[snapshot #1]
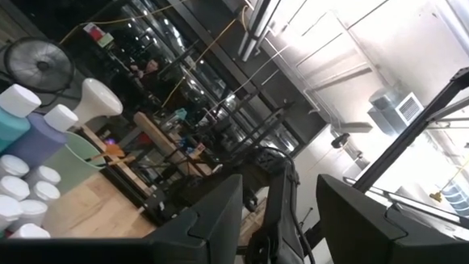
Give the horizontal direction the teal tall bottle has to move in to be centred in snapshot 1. right
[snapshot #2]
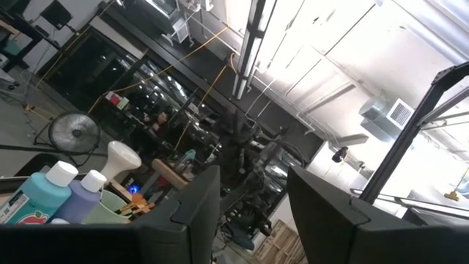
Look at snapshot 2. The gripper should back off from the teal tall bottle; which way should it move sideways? right
